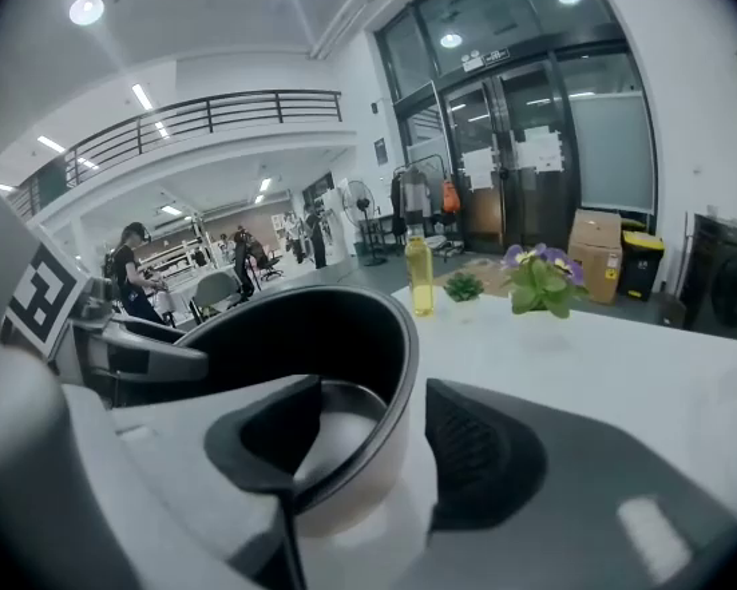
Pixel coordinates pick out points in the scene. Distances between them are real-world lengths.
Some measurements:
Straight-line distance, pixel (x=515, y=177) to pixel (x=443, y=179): 3.4 feet.
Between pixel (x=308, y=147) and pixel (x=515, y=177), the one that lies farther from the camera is pixel (x=308, y=147).
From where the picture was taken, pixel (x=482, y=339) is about 1.0 feet away.
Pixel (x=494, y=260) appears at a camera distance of 7.9 feet.
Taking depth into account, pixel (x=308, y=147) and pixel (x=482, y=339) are 13.4 feet apart.
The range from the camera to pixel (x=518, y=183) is 6.4 feet.
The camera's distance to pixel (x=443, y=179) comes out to 8.6 feet.
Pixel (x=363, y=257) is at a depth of 13.5 feet.
